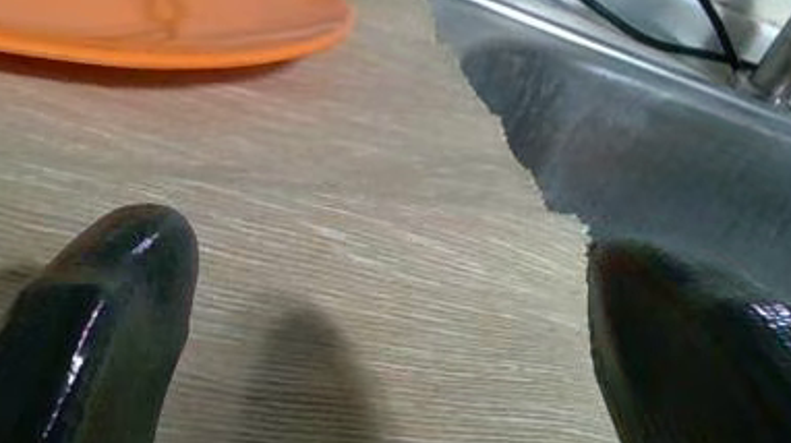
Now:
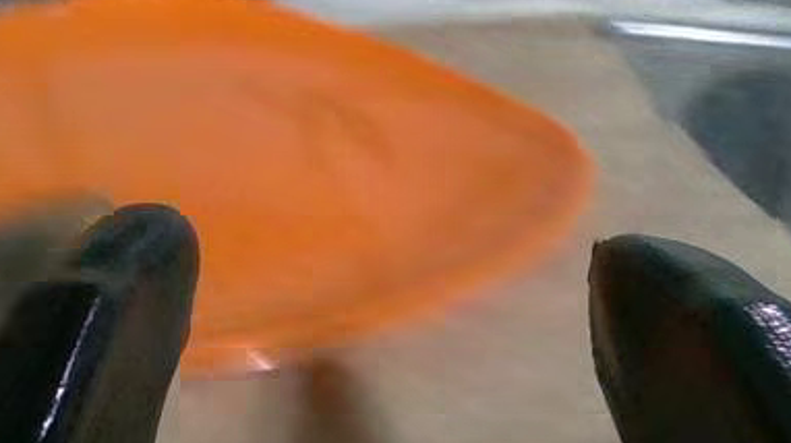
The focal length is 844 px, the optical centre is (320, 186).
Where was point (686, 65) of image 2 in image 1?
[482, 27]
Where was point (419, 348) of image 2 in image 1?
[158, 104]
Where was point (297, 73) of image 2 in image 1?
out of view
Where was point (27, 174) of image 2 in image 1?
out of view
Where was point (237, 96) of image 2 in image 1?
out of view
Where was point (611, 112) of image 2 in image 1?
[399, 26]
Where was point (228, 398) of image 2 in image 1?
out of view
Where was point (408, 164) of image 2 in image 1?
out of view
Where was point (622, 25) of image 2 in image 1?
out of view
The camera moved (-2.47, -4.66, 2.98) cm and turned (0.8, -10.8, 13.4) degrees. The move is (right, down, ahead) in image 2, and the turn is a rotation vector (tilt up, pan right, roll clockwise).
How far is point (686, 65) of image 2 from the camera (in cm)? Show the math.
Same point in image 1: (482, 27)
Lens distortion: small
Without the rotation = (482, 27) rotated by (-0.8, 10.8, -13.4) degrees = (610, -23)
Parallax in y = -23 - 65 = -88 px
Pixels from centre = -23 - 186 = -209 px
Depth = (focal length * move down - pixels from centre * move ahead) / parallax = (844 * (-4.66) - (-209) * 2.98) / (-88) = (-3933.04 - (-622.82)) / (-88) = -3310.22 / (-88) = 37.6 cm
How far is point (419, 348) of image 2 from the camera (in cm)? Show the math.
Same point in image 1: (158, 104)
Lens distortion: small
Without the rotation = (158, 104) rotated by (-0.8, 10.8, -13.4) degrees = (305, 138)
Parallax in y = 138 - 348 = -210 px
Pixels from centre = 138 - 186 = -48 px
Depth = (focal length * move down - pixels from centre * move ahead) / parallax = (844 * (-4.66) - (-48) * 2.98) / (-210) = (-3933.04 - (-143.04)) / (-210) = -3790 / (-210) = 18.0 cm
